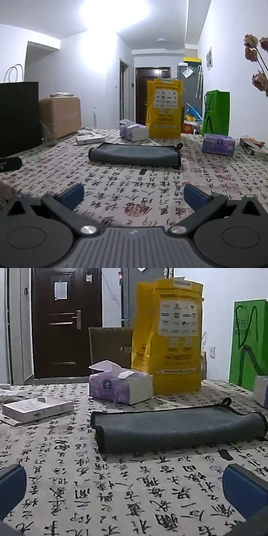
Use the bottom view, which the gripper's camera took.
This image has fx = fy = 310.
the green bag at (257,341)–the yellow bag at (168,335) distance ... 0.277 meters
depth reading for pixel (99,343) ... 1.534 meters
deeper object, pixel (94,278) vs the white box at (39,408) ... pixel (94,278)
